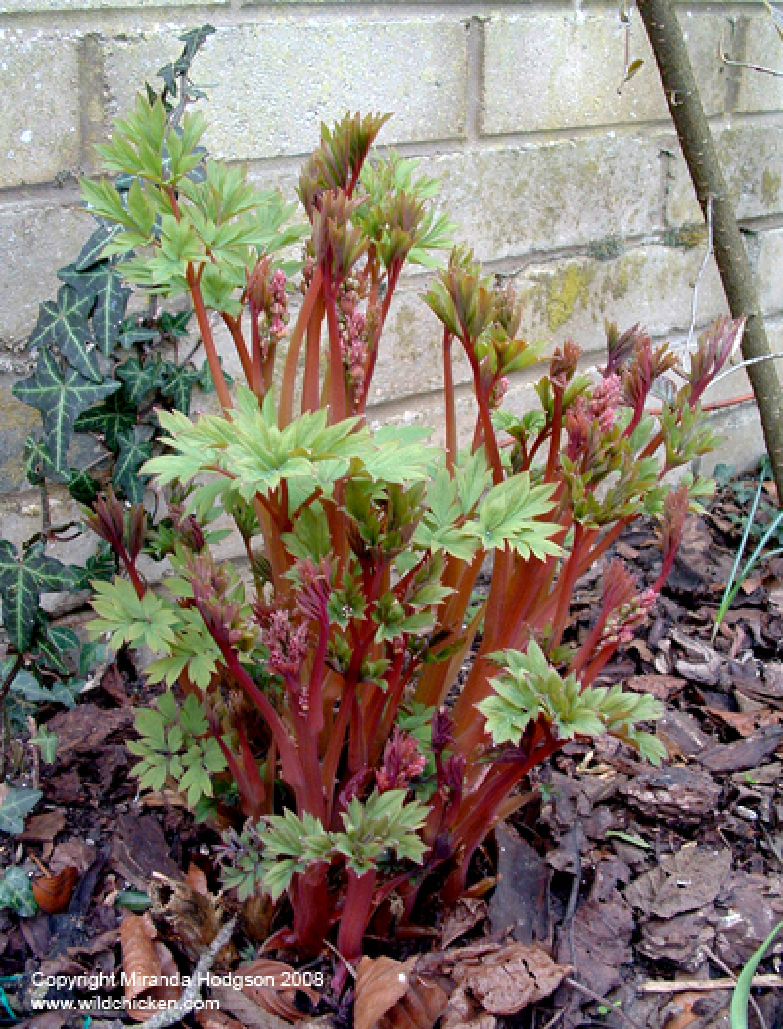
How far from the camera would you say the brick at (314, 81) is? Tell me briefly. The camera is 30.5 inches from the brick at (314, 81).
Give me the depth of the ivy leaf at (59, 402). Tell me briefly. Around 27.2 inches.
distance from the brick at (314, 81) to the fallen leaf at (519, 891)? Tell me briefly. Close to 18.3 inches.
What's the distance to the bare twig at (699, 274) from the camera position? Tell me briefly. Its depth is about 32.4 inches.
